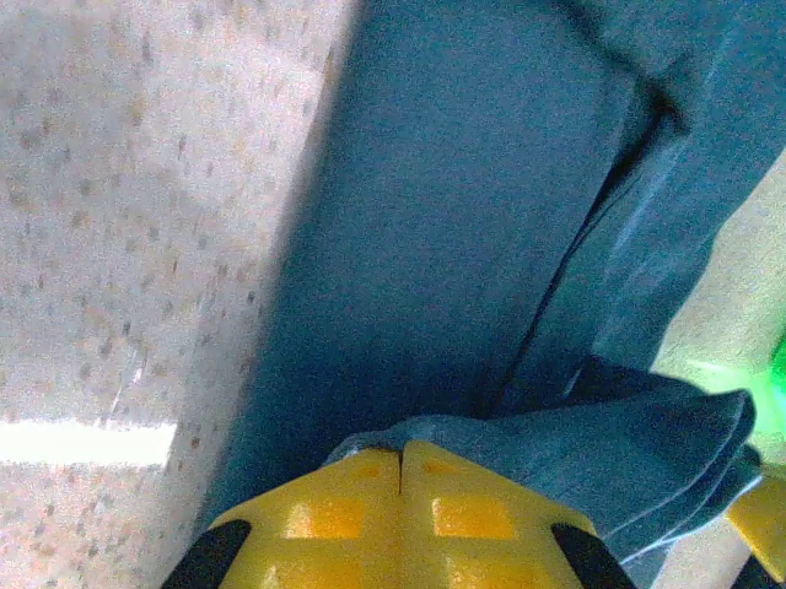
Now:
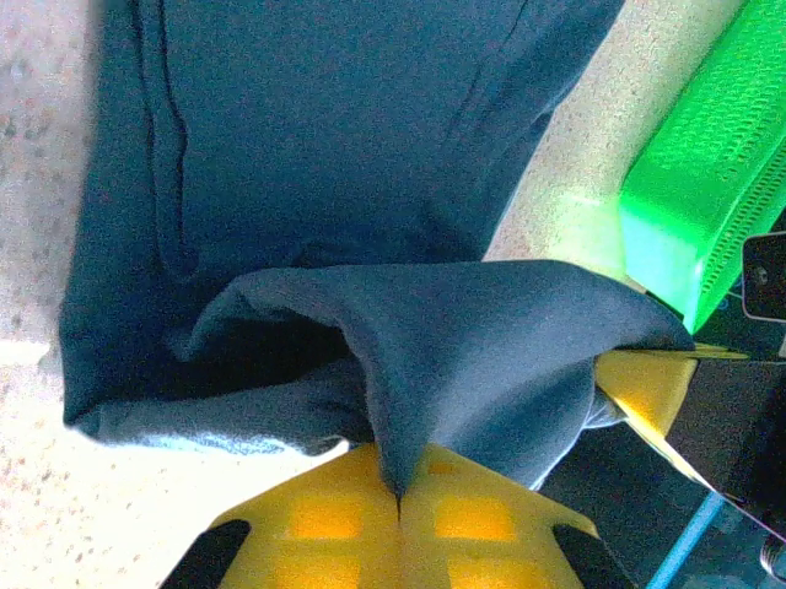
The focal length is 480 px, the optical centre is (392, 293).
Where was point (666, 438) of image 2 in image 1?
moved
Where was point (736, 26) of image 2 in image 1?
out of view
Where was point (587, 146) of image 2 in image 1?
[721, 341]
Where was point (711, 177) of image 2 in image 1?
out of view
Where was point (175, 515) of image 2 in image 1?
out of view
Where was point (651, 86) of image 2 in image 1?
out of view
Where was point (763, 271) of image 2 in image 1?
out of view
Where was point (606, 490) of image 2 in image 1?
out of view
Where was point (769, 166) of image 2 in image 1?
out of view
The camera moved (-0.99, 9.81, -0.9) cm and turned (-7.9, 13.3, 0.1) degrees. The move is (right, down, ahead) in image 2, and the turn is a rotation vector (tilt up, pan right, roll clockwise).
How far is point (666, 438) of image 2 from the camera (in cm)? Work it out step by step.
Same point in image 1: it moved, so can't triangulate
Depth by eye ≈ 19.3 cm
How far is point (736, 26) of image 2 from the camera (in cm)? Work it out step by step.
Same point in image 1: out of view, so can't triangulate
Depth by eye ≈ 44.0 cm
